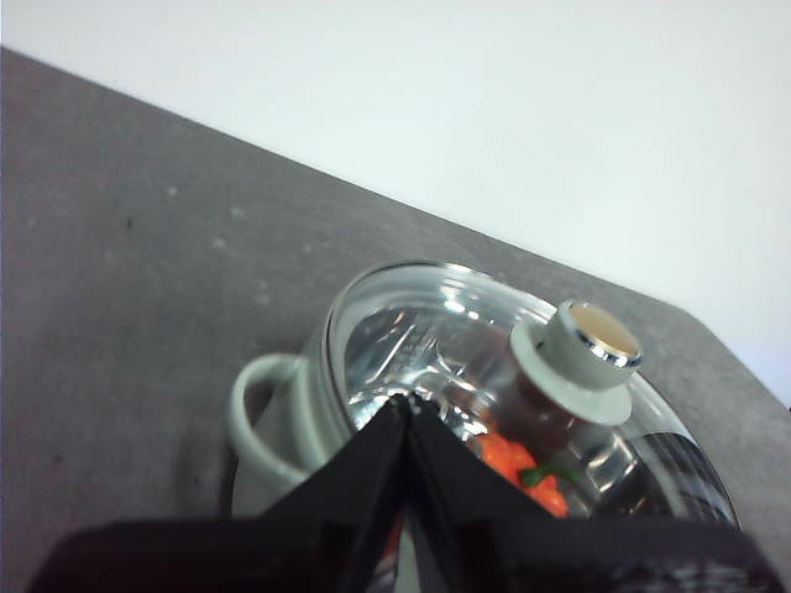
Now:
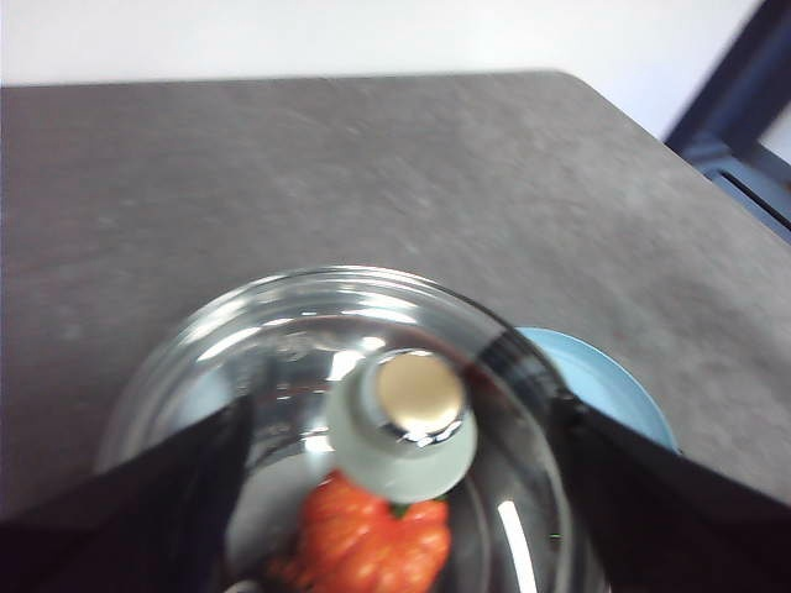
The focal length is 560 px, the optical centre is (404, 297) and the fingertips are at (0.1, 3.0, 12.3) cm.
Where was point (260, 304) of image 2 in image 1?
[449, 280]
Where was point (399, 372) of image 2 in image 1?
[588, 314]
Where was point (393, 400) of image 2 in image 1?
[584, 323]
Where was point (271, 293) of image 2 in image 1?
[457, 277]
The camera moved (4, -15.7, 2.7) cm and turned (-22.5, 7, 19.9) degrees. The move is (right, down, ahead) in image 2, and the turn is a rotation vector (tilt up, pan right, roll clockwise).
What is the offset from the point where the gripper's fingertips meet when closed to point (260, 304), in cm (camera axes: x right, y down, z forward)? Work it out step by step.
Match in image 1: (449, 280)
Lens distortion: small
With the camera's turn undone = (449, 280) rotated by (22.5, -7, -19.9) degrees = (332, 46)
Shift in y = 46 − 304 = -258 px
Pixels from centre = 46 − 297 = -251 px
Depth = (focal length × move down − pixels from centre × move ahead) / shift = (560 × (-15.7) − (-251) × 2.7) / (-258) = (-8792 − (-677.7)) / (-258) = -8114.3 / (-258) = 31.5 cm
Right of the camera = (x − centre x) × depth / focal length = (260 − 404) × 31.5 / 560 = -8.1 cm
Down from the camera = (y − centre y) × depth / focal length = (304 − 297) × 31.5 / 560 = 0.4 cm
From the fingertips = (right, down, depth) − fingertips = (-8.1, 0.4, 31.5) − (0.1, 3.0, 12.3) = (-8.2, -2.6, 19.2) cm
Is that point where the fingertips would close? no
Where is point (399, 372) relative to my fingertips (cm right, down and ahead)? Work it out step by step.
Match in image 1: (588, 314)
Lens distortion: small
With the camera's turn undone = (588, 314) rotated by (22.5, -7, -19.9) degrees = (483, 34)
Shift in y = 34 − 372 = -338 px
Pixels from centre = 34 − 297 = -263 px
Depth = (focal length × move down − pixels from centre × move ahead) / shift = (560 × (-15.7) − (-263) × 2.7) / (-338) = (-8792 − (-710.1)) / (-338) = -8081.9 / (-338) = 23.9 cm
Right of the camera = (x − centre x) × depth / focal length = (399 − 404) × 23.9 / 560 = -0.2 cm
Down from the camera = (y − centre y) × depth / focal length = (372 − 297) × 23.9 / 560 = 3.2 cm
From the fingertips = (right, down, depth) − fingertips = (-0.2, 3.2, 23.9) − (0.1, 3.0, 12.3) = (-0.3, 0.2, 11.6) cm
Is that point where the fingertips would close? no
